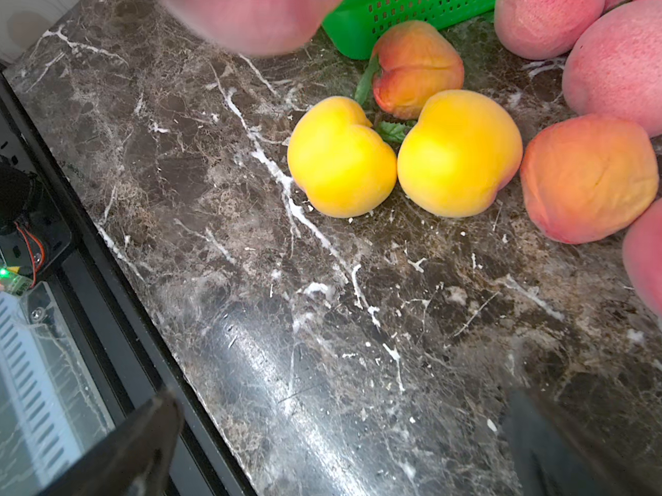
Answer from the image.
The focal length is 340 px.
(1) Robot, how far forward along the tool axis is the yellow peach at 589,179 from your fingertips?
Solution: ~120 mm
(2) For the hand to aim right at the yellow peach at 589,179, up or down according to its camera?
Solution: up
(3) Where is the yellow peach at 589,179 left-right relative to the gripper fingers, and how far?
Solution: 136 mm right
